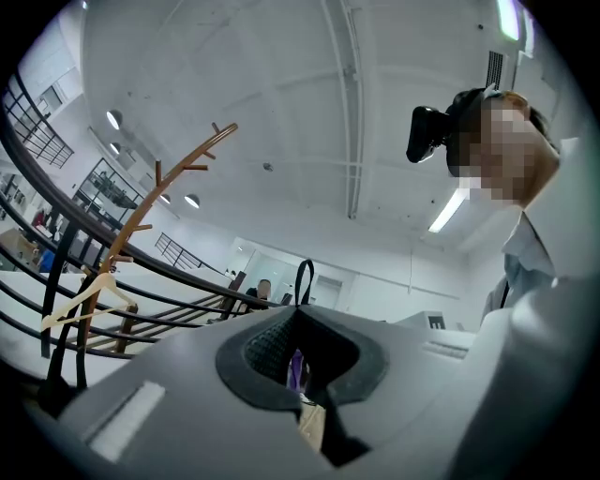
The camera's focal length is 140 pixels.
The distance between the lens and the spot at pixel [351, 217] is 126.6 in.
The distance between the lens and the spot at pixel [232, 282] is 133.9 in.
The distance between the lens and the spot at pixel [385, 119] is 52.5 in.
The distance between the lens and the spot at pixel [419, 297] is 88.8 in.
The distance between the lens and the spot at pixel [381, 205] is 105.0 in.
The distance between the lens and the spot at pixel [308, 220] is 136.1 in.
